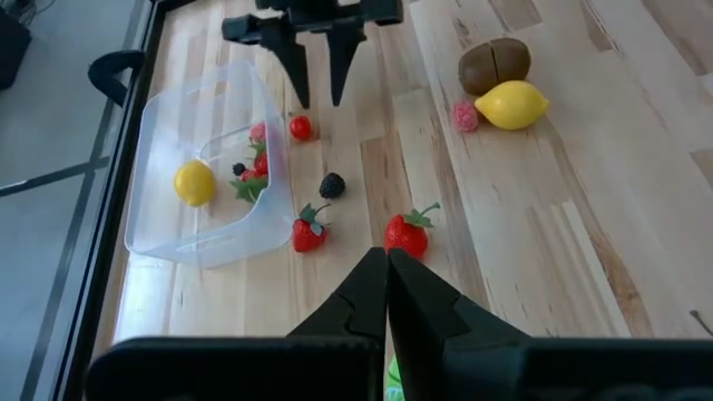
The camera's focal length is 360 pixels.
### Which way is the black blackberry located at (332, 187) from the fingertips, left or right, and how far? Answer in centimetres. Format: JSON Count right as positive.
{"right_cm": -3.7}

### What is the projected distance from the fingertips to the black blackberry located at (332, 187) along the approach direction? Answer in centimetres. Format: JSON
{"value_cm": 23.8}

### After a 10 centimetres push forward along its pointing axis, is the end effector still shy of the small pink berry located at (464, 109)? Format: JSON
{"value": true}

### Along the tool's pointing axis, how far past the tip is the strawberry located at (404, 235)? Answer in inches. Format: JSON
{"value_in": 6.7}

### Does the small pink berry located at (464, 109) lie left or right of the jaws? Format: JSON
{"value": "right"}

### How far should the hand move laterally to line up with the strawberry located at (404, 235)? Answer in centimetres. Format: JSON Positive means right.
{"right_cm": 2.6}

